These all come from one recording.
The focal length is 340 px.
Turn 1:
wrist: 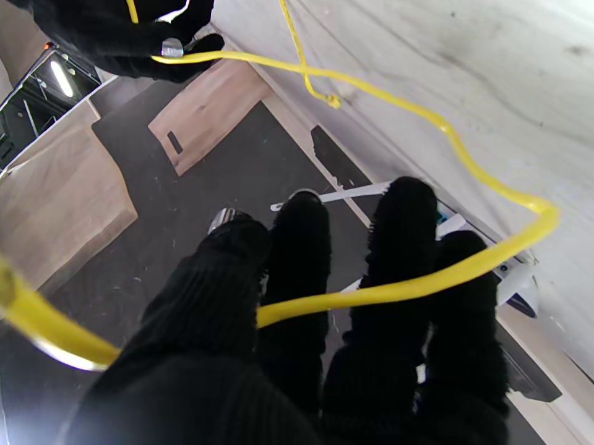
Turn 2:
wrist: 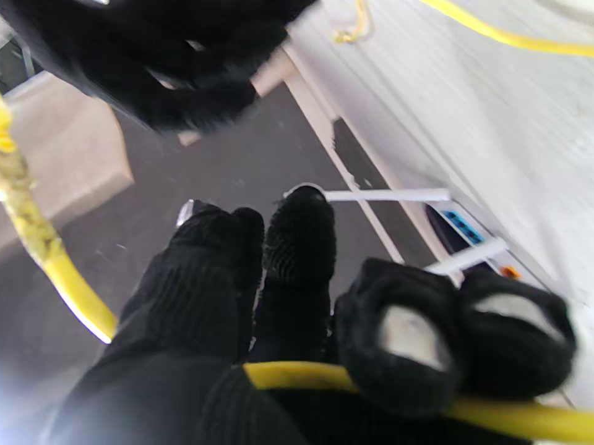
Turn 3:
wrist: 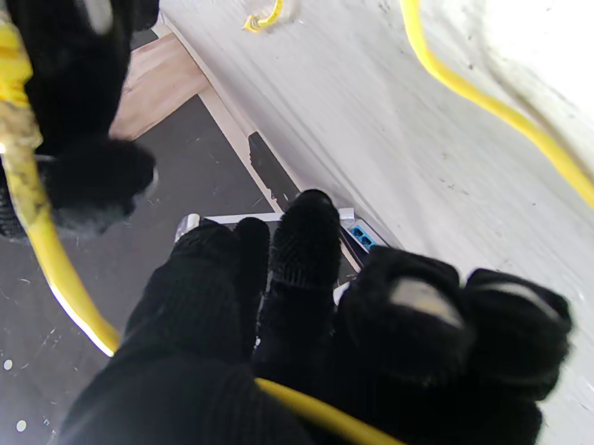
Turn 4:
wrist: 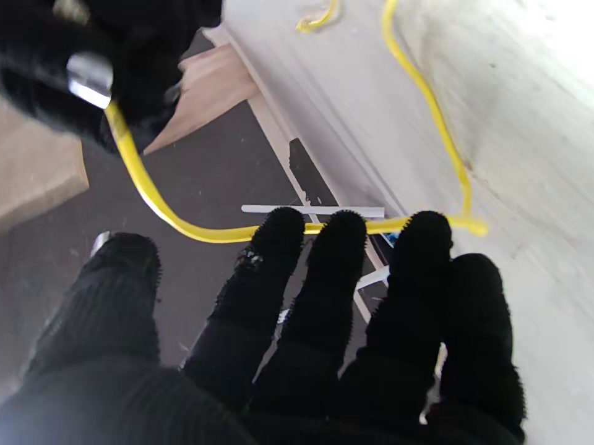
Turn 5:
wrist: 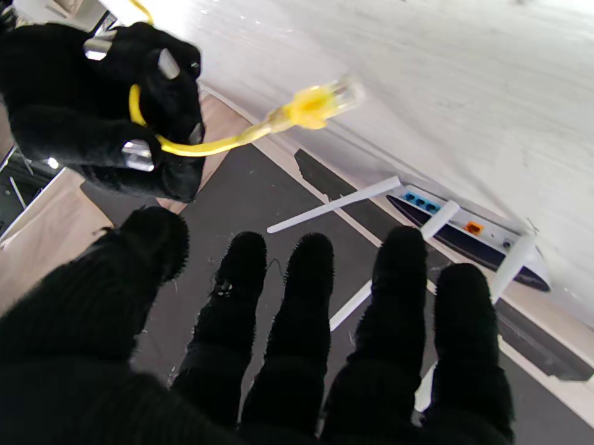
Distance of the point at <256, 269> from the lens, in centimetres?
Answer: 13.1 centimeters
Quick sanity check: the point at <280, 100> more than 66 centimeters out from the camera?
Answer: No
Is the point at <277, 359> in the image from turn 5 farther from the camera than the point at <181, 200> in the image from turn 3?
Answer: No
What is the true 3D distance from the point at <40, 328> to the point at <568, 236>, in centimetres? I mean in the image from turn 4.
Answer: 86.4 centimeters
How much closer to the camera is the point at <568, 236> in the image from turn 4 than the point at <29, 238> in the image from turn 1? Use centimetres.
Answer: 77.7 centimeters
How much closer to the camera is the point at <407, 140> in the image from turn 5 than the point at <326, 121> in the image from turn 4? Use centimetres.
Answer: 12.3 centimeters
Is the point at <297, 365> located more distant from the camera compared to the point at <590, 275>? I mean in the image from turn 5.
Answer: No
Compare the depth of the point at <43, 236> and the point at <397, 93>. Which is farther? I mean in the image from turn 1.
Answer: The point at <43, 236>
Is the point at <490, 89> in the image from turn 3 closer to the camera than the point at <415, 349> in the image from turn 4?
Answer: No
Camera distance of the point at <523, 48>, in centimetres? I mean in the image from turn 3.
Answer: 12.2 centimeters
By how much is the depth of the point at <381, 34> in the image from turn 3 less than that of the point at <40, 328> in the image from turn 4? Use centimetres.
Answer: 48.7 centimeters
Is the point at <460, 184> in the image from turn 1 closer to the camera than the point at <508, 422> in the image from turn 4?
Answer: No
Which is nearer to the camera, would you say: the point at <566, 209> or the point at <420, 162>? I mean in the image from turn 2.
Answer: The point at <566, 209>
